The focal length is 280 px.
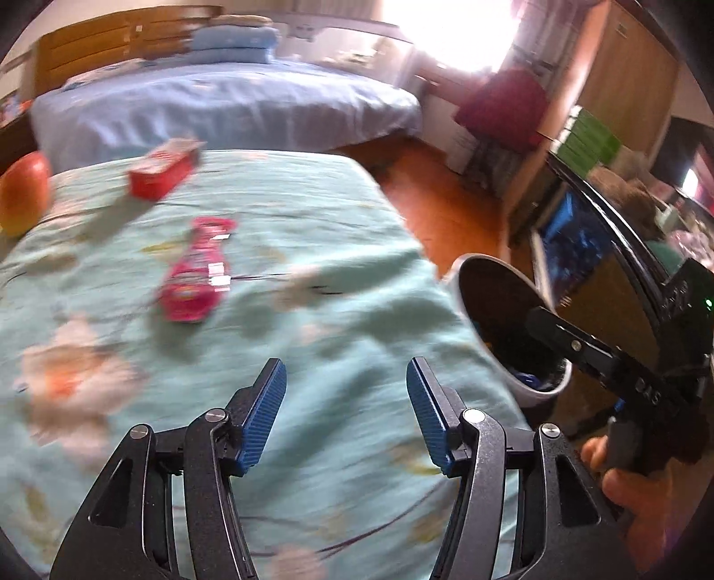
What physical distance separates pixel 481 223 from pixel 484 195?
0.604 meters

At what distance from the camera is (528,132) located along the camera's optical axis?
1325mm

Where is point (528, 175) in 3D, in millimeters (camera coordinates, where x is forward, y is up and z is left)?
(1334, 745, -1168)

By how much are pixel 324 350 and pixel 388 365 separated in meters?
0.042

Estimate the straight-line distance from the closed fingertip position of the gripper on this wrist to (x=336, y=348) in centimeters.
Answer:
3.3

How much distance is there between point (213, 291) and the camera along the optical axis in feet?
0.505

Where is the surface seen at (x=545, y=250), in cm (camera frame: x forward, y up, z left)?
(79.3, 15.4, -73.3)

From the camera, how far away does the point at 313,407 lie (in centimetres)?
13.6

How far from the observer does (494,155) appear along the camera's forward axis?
182.5 centimetres

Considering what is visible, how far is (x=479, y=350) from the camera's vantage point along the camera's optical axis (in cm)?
18.8

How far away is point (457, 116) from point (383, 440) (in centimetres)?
227.3

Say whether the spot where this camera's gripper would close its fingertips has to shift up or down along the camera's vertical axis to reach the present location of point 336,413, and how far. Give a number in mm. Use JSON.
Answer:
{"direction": "down", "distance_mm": 30}

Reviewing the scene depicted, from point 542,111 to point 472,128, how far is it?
0.608 meters

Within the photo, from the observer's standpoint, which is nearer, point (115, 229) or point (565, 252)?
point (115, 229)

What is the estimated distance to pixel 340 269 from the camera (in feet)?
0.671

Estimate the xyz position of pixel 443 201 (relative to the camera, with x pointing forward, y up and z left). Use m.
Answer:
(1.546, 0.558, -0.613)

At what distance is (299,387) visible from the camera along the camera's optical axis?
0.142m

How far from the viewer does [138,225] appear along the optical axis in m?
0.184

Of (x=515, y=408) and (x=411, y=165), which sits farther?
(x=411, y=165)

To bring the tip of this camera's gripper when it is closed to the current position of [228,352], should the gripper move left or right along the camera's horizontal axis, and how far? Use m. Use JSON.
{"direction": "left", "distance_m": 0.065}

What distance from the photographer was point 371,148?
1.177 metres

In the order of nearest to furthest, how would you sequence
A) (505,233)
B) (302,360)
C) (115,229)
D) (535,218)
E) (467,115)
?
(302,360)
(115,229)
(535,218)
(505,233)
(467,115)

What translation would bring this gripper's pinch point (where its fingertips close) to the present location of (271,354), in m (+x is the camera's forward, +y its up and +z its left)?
(0.020, 0.000, 0.041)

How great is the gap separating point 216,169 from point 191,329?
20.3cm

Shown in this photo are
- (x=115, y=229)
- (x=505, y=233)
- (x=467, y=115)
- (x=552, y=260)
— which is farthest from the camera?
(x=467, y=115)

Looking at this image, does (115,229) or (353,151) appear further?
(353,151)

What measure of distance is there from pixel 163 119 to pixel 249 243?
35.6 cm
